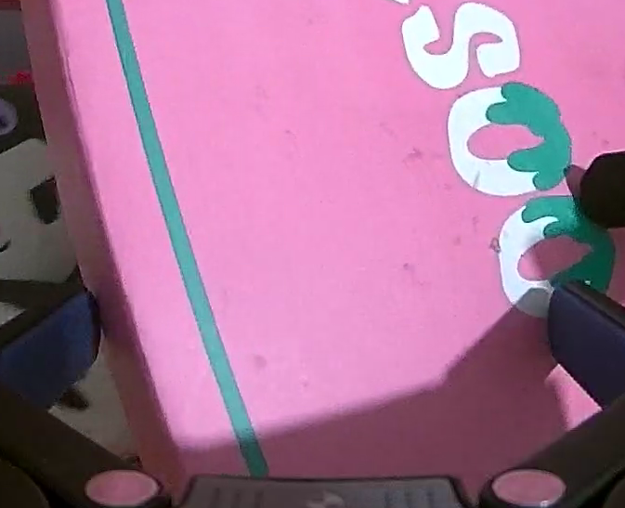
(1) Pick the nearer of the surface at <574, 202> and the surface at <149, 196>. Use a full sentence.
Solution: Between the surface at <574, 202> and the surface at <149, 196>, the one closer to the camera is the surface at <149, 196>.
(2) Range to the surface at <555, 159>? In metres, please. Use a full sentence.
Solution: The camera sees the surface at <555, 159> at a depth of 0.160 metres.
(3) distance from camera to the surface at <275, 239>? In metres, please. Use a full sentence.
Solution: The surface at <275, 239> appears at a camera distance of 0.133 metres.
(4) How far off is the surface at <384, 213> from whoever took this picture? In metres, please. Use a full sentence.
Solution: The z-distance from the camera to the surface at <384, 213> is 0.142 metres.
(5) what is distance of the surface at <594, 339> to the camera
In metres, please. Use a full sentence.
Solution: In camera coordinates, the surface at <594, 339> has a depth of 0.117 metres.
